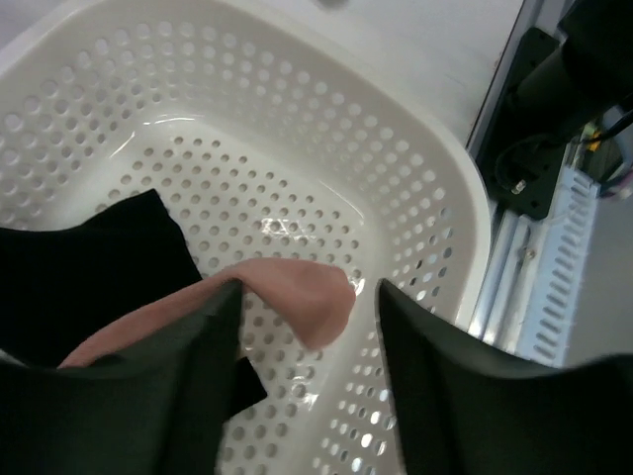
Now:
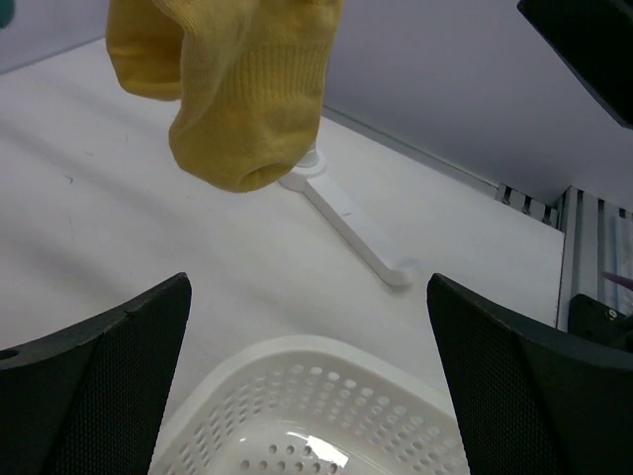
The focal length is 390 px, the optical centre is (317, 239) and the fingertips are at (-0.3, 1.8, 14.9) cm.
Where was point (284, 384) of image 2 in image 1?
[179, 57]
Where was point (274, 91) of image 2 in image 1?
out of view
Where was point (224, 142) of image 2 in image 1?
out of view
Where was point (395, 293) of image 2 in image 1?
[329, 9]
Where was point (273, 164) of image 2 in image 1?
out of view
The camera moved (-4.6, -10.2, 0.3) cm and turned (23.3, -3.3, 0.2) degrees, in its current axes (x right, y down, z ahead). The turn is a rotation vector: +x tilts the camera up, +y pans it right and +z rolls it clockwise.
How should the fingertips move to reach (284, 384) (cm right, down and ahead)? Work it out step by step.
In image 1: (179, 57)
Lens distortion: small
Without the rotation = (179, 57) rotated by (-23.3, 3.3, -0.2) degrees = (215, 229)
Disparity in y = 229 - 384 = -155 px
Pixels from centre = 229 - 239 = -10 px
Depth = (focal length * move down - pixels from centre * move ahead) / disparity = (390 * (-10.2) - (-10) * 0.3) / (-155) = (-3978 - (-3)) / (-155) = -3975 / (-155) = 25.6 cm
Right of the camera = (x - centre x) * depth / focal length = (284 - 317) * 25.6 / 390 = -2.2 cm
Down from the camera = (y - centre y) * depth / focal length = (384 - 239) * 25.6 / 390 = 9.5 cm
From the fingertips = (right, down, depth) - fingertips = (-2.2, 9.5, 25.6) - (-0.3, 1.8, 14.9) = (-1.9, 7.7, 10.7) cm
Would closing now pinch that exact spot? no
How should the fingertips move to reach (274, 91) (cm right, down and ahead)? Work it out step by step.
In image 1: out of view, so can't triangulate
Depth: about 15.4 cm
Right of the camera = (x - centre x) * depth / focal length = (274 - 317) * 15.4 / 390 = -1.7 cm
Down from the camera = (y - centre y) * depth / focal length = (91 - 239) * 15.4 / 390 = -5.8 cm
From the fingertips = (right, down, depth) - fingertips = (-1.7, -5.8, 15.4) - (-0.3, 1.8, 14.9) = (-1.4, -7.6, 0.5) cm
Would closing now pinch that exact spot? no
